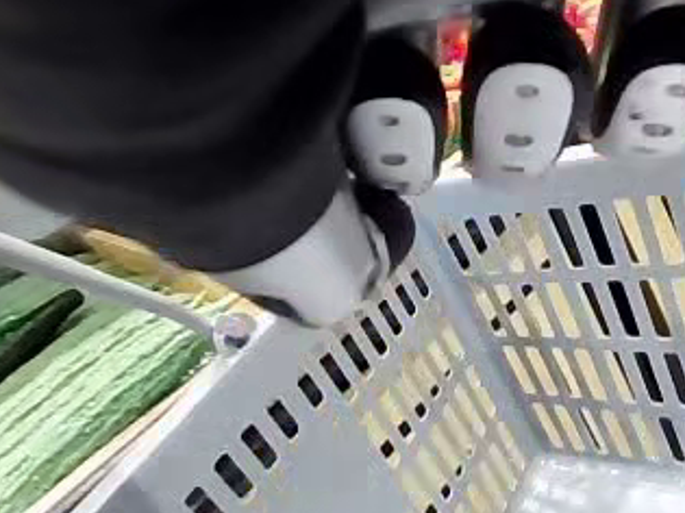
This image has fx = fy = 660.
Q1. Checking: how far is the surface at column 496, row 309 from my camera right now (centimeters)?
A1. 34.0 cm

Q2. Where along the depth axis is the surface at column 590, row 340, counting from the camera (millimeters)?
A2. 313 mm

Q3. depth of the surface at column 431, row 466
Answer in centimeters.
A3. 32.5 cm

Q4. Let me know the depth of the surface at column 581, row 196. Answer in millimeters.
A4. 261 mm

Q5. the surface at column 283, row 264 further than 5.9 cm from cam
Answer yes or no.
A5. Yes

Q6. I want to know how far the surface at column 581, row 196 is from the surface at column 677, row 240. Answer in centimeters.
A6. 4.5 cm

